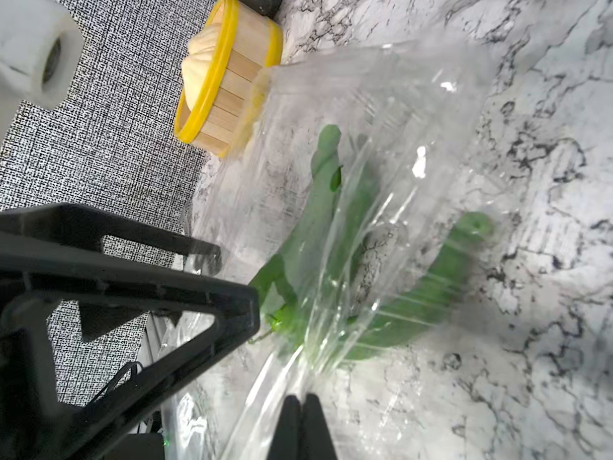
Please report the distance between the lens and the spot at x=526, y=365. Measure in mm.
Looks like 110 millimetres.
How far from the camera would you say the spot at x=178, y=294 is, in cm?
10.4 centimetres or so.
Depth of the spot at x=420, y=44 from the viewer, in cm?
The camera is 19.1 centimetres from the spot at x=420, y=44.
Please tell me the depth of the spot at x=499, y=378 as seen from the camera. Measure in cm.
I'd estimate 11.5 centimetres.
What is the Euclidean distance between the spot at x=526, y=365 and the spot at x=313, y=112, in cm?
21.1 centimetres
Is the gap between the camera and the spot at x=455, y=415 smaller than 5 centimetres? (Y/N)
N
